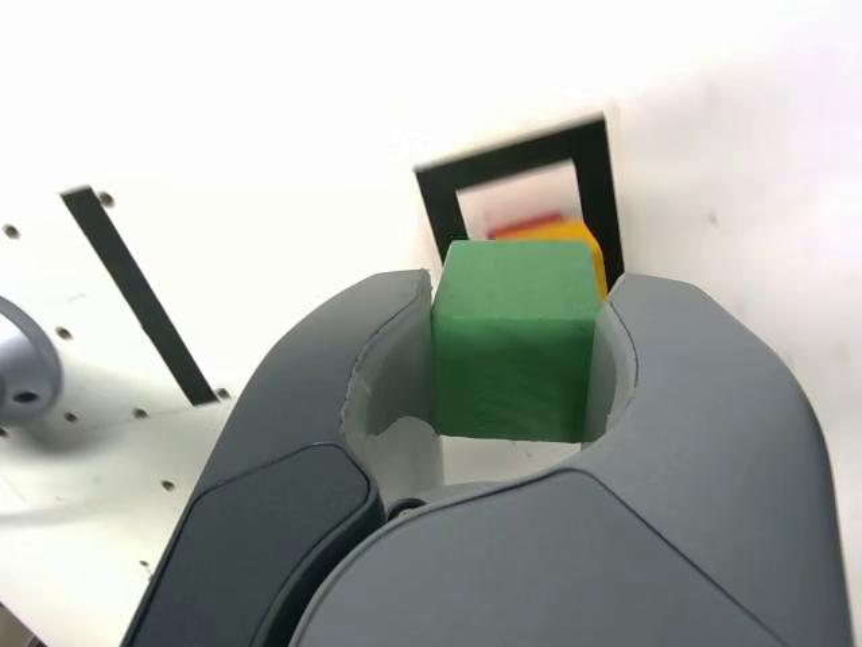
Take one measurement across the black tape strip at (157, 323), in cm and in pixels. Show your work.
True span ≈ 14.8 cm
Endpoints: (74, 190), (207, 402)
Apparent span = √((207 - 74)² + (402 - 190)²) = 250 px
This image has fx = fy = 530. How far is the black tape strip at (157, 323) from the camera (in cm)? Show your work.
Distance = focal length × true span / apparent span = 530 × 14.8 / 250 = 31.4 cm
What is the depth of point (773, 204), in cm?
26.9
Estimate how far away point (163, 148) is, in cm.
27.1
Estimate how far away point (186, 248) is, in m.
0.297
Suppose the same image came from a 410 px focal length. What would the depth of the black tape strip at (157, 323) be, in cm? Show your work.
Distance = focal length × true span / apparent span = 410 × 14.8 / 250 = 24.3 cm
